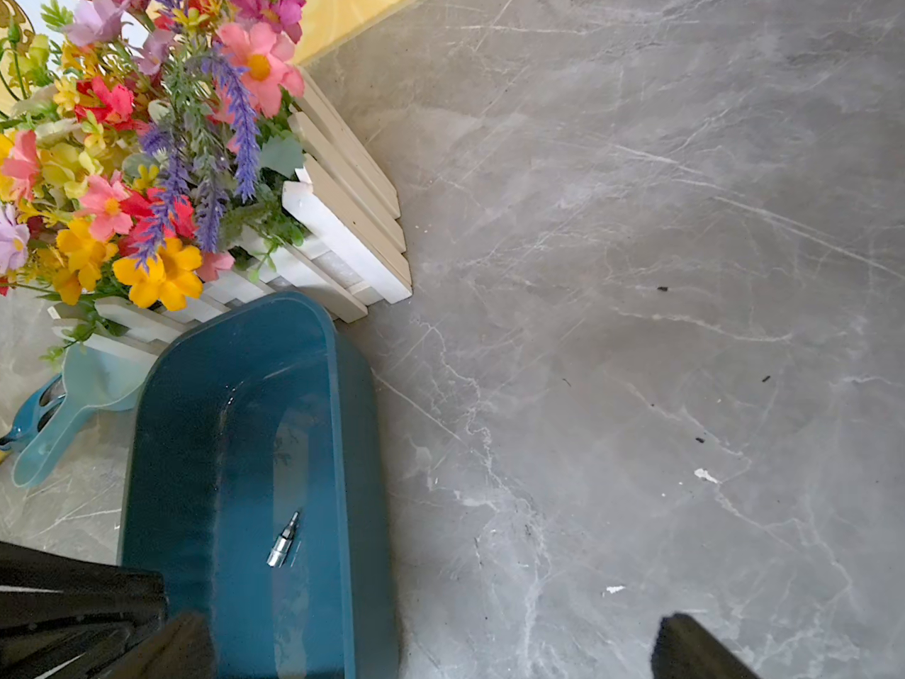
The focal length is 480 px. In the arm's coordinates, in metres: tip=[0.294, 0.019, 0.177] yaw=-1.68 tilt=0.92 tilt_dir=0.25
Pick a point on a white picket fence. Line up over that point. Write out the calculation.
White picket fence: pixel (349, 267)
Spot straight below the gripper: (571, 598)
Gap right in the image ~ -0.112 m
Gap up in the image ~ 0.181 m
Image right, in the arm's axes = (cos(yaw), sin(yaw)) = (cos(-1.68), sin(-1.68)) = (-0.109, -0.994)
Image up, in the arm's axes = (-sin(yaw), cos(yaw)) = (0.994, -0.109)
Move = gap right * image right + gap up * image up = -0.112 * (-0.109, -0.994) + 0.181 * (0.994, -0.109) = (0.192, 0.092) m
Target = tip + move = (0.294, 0.019) + (0.192, 0.092) = (0.486, 0.111) m
Length of the move = sqrt(0.192**2 + 0.092**2) = 0.213 m
Lined up to begin with (within 0.02 m)? 0.213 >= 0.02, so no
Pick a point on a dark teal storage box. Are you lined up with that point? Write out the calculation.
Dark teal storage box: pixel (255, 427)
Spot straight below the gripper: (571, 598)
Gap right in the image ~ -0.219 m
Gap up in the image ~ 0.104 m
Image right, in the arm's axes = (cos(yaw), sin(yaw)) = (cos(-1.68), sin(-1.68)) = (-0.109, -0.994)
Image up, in the arm's axes = (-sin(yaw), cos(yaw)) = (0.994, -0.109)
Move = gap right * image right + gap up * image up = -0.219 * (-0.109, -0.994) + 0.104 * (0.994, -0.109) = (0.127, 0.206) m
Target = tip + move = (0.294, 0.019) + (0.127, 0.206) = (0.421, 0.225) m
Length of the move = sqrt(0.127**2 + 0.206**2) = 0.242 m
Lined up (within 0.02 m)? 0.242 >= 0.02, so no
